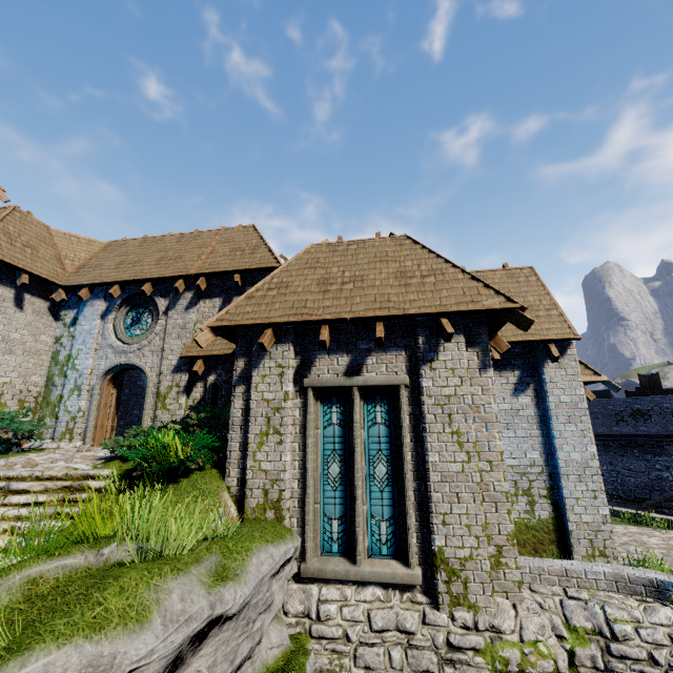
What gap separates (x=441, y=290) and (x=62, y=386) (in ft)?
44.8

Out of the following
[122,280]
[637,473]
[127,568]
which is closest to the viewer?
[127,568]

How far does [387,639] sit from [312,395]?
4.58 meters

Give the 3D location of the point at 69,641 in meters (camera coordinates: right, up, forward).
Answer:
(-2.26, -2.59, 2.86)

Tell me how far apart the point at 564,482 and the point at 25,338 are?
17.8 meters

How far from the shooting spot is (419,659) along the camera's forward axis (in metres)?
5.80

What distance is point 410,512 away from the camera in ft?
21.8

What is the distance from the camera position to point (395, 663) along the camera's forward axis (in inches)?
229

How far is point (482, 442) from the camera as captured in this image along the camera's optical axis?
6844 millimetres

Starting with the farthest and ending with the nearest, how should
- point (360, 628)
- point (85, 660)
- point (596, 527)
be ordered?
point (596, 527), point (360, 628), point (85, 660)

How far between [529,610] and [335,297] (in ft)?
23.3

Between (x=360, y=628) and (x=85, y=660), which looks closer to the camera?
(x=85, y=660)

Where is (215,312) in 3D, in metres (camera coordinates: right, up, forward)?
(-4.38, 0.85, 12.12)

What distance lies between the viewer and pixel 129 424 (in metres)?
17.2

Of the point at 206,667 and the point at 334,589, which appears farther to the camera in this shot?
the point at 334,589

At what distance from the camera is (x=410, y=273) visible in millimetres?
8438

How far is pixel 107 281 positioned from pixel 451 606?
561 inches

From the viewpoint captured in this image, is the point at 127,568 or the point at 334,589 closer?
the point at 127,568

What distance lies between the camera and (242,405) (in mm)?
7902

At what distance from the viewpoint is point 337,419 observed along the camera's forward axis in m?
7.61

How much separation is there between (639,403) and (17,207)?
121 ft

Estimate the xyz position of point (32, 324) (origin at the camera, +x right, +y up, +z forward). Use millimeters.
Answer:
(-11097, 441, 12266)

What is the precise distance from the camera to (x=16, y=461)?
9.12m
